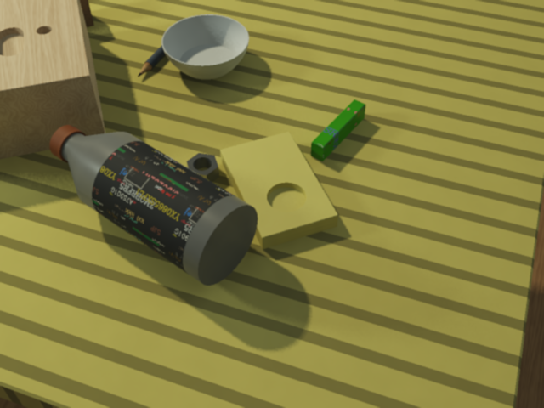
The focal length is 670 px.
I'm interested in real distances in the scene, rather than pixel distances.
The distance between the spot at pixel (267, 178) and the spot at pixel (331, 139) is 7.4cm.
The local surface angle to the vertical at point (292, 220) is 90 degrees.
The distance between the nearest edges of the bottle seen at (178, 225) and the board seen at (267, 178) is 0.6cm.
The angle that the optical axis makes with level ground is 49 degrees.
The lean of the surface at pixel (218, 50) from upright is 90 degrees.
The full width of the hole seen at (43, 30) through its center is 1.4cm.
